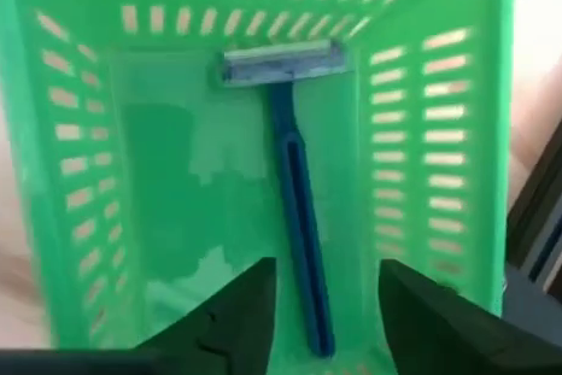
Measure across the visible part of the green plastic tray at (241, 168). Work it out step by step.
Real size ≈ 10.7 cm
Edge pixels: (24, 203), (504, 203)
Size in pixels = 504 - 24 = 480 px
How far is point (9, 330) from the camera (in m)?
0.120
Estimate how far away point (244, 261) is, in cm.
13.4
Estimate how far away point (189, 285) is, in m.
0.130
